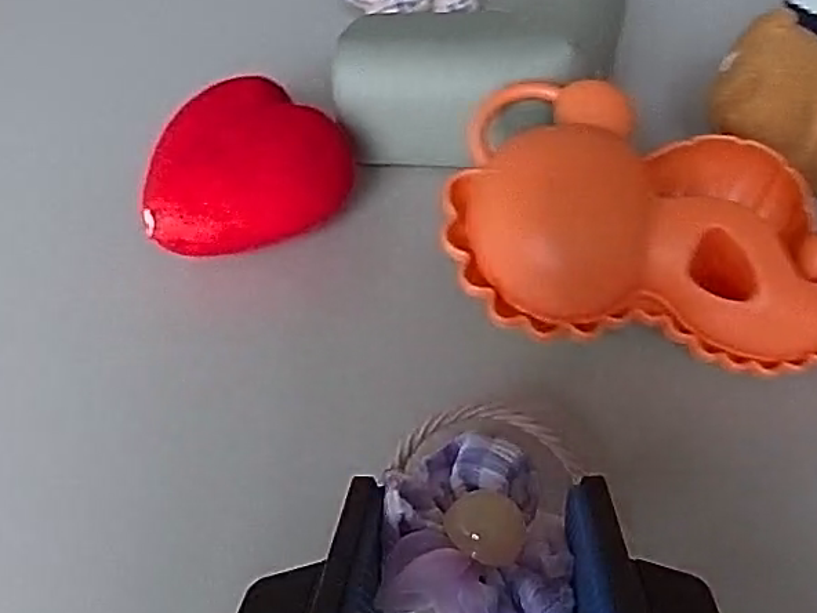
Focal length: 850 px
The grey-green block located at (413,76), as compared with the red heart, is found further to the right in the image.
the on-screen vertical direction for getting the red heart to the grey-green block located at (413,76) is up
